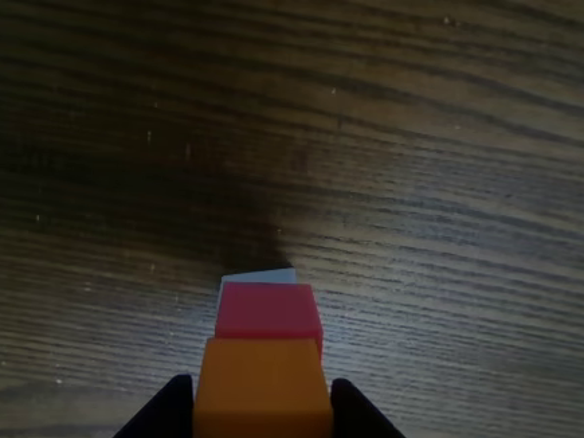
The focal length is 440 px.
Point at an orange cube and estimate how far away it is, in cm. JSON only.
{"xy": [262, 411], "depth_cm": 7.9}
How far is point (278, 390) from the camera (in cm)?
8.4
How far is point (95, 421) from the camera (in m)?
0.17
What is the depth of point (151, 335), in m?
0.16
